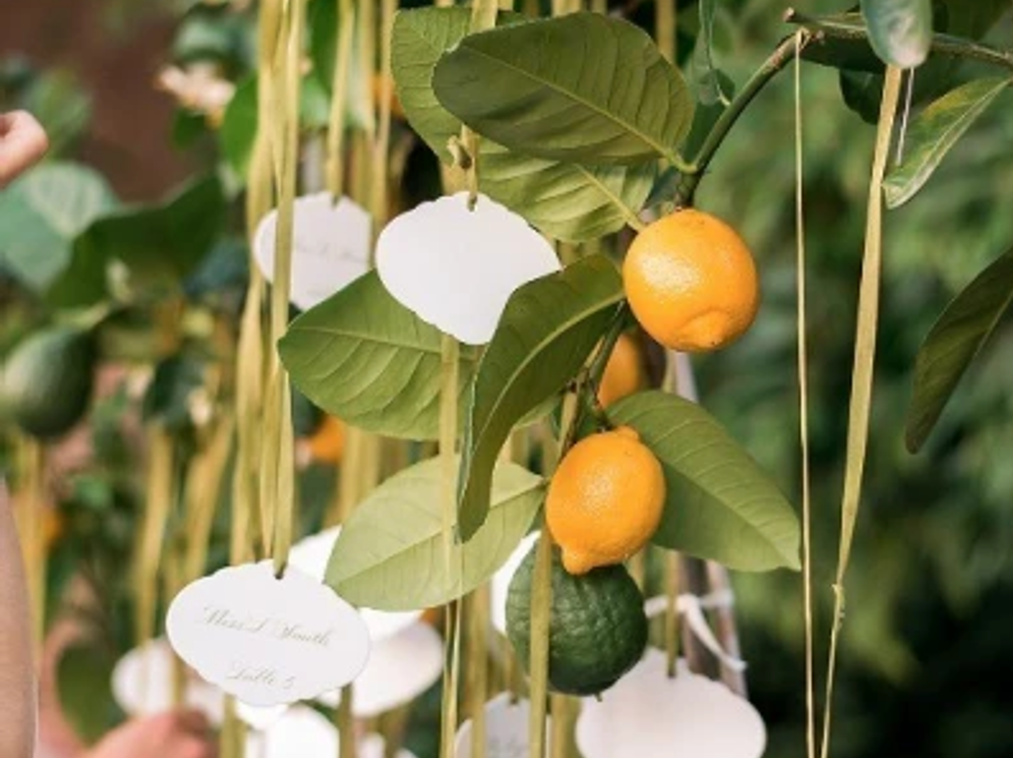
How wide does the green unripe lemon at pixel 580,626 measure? 0.2 feet
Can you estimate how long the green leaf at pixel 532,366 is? 0.4 feet
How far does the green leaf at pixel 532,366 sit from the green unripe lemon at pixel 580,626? 0.5 feet
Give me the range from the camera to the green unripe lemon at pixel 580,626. 4.3 feet
